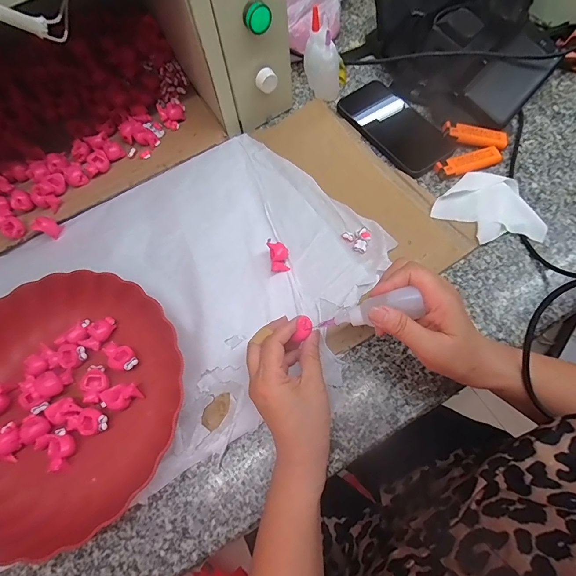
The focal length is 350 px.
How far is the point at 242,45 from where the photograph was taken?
0.394m

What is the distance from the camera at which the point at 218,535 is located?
0.311 meters

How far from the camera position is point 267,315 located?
0.375 metres

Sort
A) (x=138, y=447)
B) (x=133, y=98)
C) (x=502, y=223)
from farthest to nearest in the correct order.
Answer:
(x=133, y=98)
(x=502, y=223)
(x=138, y=447)

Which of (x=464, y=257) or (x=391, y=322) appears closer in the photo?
(x=391, y=322)

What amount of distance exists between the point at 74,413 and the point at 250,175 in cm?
32.5

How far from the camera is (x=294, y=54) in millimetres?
533

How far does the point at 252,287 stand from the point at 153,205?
173 millimetres

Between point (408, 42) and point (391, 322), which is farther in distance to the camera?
point (408, 42)

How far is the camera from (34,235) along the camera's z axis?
1.435ft

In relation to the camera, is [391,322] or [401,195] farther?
[401,195]

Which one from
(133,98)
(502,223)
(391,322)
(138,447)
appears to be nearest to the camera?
(391,322)

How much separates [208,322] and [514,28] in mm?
545

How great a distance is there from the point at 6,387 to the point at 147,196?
25.9 cm

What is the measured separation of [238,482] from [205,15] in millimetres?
460

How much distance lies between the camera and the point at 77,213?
0.444m

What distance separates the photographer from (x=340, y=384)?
0.353 metres

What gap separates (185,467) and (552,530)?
0.282 metres

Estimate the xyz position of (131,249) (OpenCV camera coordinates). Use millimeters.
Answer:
(-186, -45, 414)

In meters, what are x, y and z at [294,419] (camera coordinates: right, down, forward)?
(0.006, 0.107, 0.283)

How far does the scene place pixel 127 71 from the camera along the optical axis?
0.497m

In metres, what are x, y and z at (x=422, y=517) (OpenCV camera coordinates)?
(0.099, 0.169, 0.256)

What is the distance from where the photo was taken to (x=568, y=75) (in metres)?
0.499
